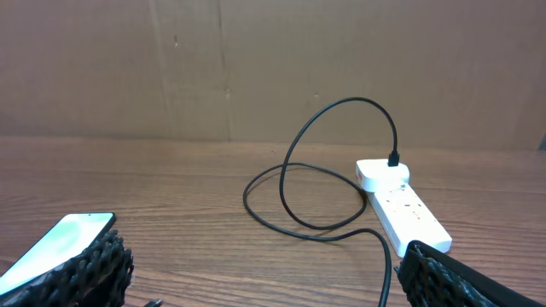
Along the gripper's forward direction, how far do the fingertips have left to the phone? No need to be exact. Still 22 cm.
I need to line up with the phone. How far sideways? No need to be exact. For the phone: 26 cm to the left.
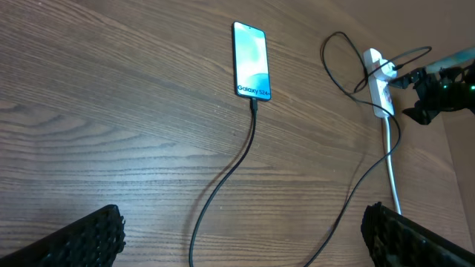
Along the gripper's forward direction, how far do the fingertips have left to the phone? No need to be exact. Still 40 cm.
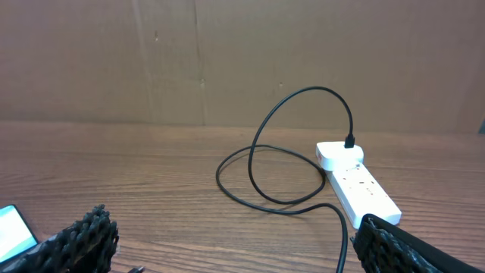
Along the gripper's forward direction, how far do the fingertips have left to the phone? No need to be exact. Still 15 cm.
